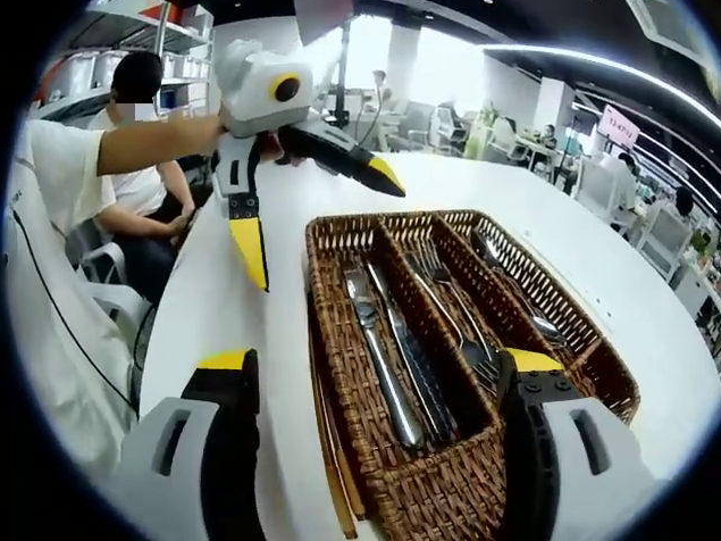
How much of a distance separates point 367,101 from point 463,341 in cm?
264.9

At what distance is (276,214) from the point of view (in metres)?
0.373

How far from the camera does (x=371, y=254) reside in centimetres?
29.5

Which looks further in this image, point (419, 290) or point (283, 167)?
point (283, 167)

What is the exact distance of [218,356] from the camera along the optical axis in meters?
0.094

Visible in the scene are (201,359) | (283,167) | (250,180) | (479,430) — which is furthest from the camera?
(283,167)

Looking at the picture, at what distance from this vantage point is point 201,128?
171 mm

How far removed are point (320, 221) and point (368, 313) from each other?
0.116m

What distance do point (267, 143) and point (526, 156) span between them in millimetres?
4004

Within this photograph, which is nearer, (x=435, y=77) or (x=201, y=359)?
(x=201, y=359)

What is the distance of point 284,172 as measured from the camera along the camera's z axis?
523 millimetres

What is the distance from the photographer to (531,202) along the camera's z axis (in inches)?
20.96

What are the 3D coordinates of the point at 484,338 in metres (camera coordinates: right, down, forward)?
(0.120, 0.069, 0.208)

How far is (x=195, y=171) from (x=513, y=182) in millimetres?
3107

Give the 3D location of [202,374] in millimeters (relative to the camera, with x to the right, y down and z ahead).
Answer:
(-66, 45, 78)

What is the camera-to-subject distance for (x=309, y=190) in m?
0.447

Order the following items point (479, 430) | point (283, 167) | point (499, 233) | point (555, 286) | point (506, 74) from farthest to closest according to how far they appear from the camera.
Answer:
point (506, 74)
point (283, 167)
point (499, 233)
point (555, 286)
point (479, 430)

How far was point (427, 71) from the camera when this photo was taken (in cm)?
302.9

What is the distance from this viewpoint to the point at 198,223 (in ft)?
1.115

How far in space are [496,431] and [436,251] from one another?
23.4cm

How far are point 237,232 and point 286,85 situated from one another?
0.382 feet

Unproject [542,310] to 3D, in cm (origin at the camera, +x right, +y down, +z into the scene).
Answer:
(21.6, 5.4, 22.6)

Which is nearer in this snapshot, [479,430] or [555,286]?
[479,430]
